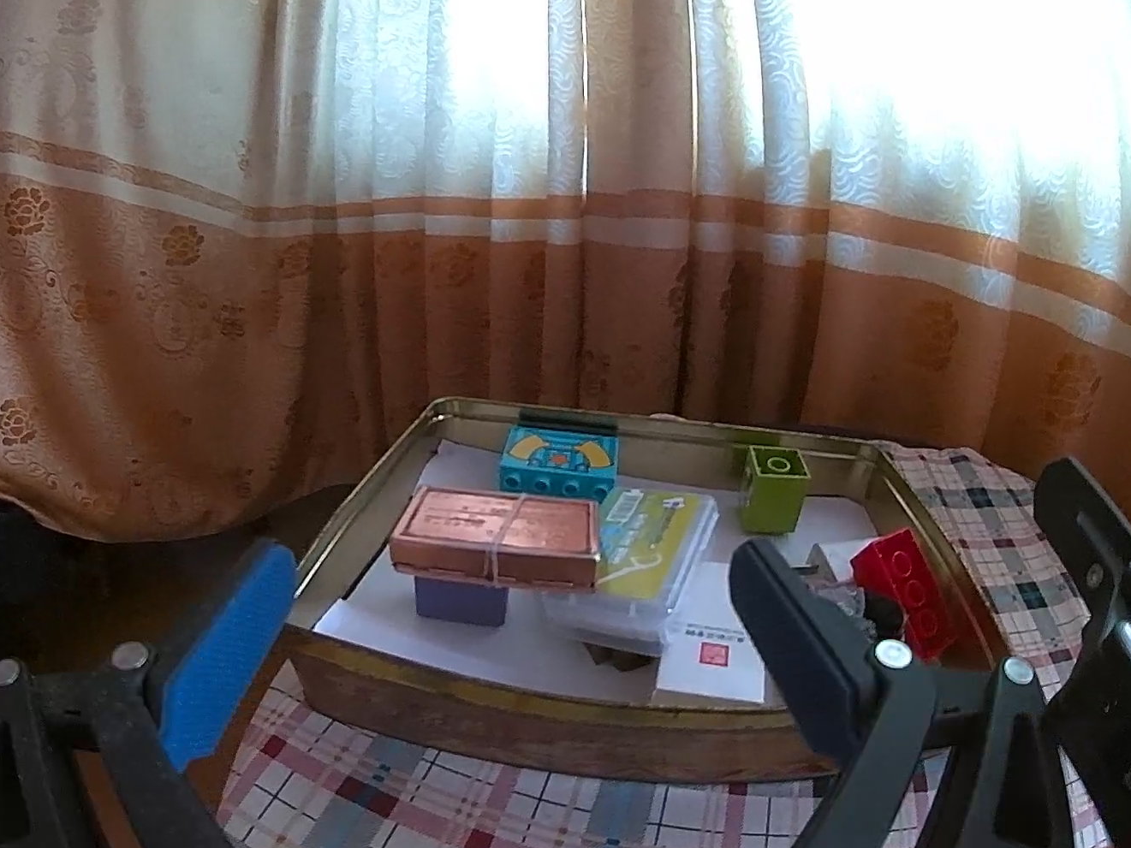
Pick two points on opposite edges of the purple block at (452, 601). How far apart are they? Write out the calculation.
Real size ≈ 3.8 cm
Edges: (415, 597), (506, 608)
Size in pixels = √((506 - 415)² + (608 - 597)²) = 92 px
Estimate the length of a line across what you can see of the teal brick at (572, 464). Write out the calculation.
Real size ≈ 6.1 cm
Edges: (501, 457), (615, 469)
Size in pixels = √((615 - 501)² + (469 - 457)²) = 115 px
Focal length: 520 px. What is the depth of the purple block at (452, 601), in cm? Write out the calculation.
Depth = focal length · real size / size in pixels = 520 · 3.8 / 92 = 21.5 cm
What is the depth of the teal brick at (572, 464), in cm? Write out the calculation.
Depth = focal length · real size / size in pixels = 520 · 6.1 / 115 = 27.6 cm
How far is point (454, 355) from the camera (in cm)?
87.8
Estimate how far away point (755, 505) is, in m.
0.255
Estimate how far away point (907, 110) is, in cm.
36.4
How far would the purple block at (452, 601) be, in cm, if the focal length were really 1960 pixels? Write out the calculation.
Depth = focal length · real size / size in pixels = 1960 · 3.8 / 92 = 81.0 cm
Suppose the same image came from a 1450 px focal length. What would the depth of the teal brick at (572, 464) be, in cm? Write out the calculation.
Depth = focal length · real size / size in pixels = 1450 · 6.1 / 115 = 76.9 cm
